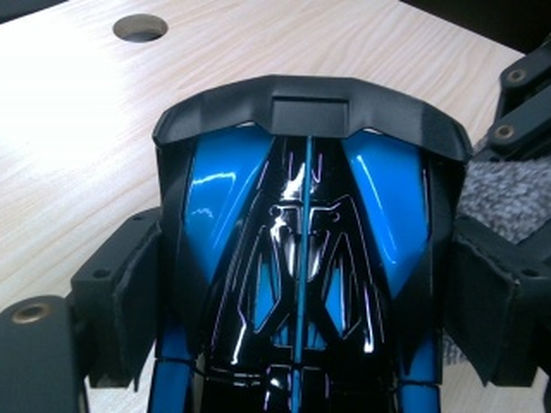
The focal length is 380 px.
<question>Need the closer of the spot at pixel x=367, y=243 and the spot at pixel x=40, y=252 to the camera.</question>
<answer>spot at pixel x=367, y=243</answer>
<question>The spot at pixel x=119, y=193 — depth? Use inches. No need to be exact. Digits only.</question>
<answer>9</answer>
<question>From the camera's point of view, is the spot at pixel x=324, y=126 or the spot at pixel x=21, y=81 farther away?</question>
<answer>spot at pixel x=21, y=81</answer>
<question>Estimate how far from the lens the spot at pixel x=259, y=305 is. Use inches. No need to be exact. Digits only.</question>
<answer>3</answer>
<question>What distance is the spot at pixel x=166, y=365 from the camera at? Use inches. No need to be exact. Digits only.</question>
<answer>3</answer>
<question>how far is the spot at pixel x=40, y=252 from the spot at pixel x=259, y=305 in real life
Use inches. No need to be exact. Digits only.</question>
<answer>7</answer>
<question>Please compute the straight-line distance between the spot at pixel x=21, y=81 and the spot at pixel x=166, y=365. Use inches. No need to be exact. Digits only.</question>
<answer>12</answer>
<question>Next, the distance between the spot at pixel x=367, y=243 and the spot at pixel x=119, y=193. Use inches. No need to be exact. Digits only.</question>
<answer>8</answer>
